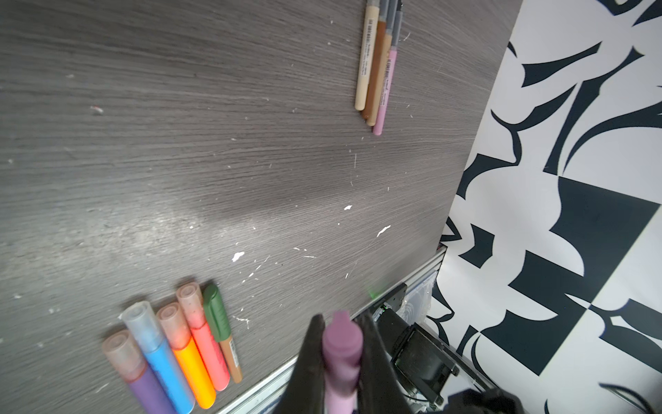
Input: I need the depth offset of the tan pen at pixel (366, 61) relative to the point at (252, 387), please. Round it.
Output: -8 cm
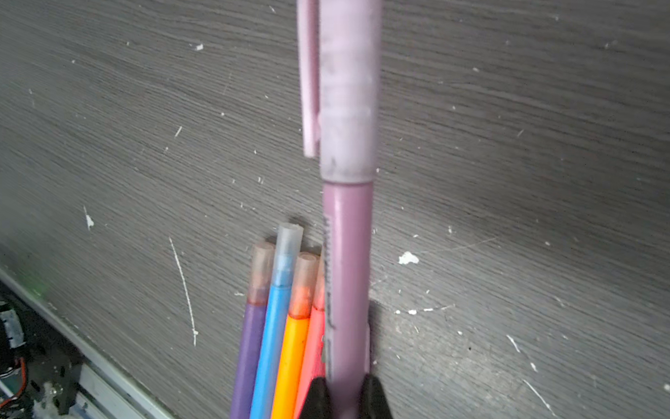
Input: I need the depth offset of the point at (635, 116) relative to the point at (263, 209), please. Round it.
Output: -9 cm
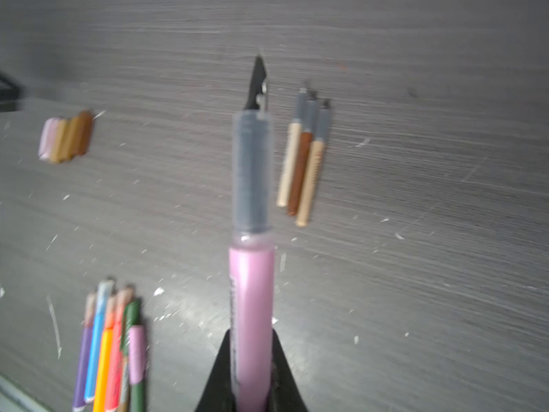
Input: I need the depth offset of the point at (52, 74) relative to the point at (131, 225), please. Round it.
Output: 6 cm
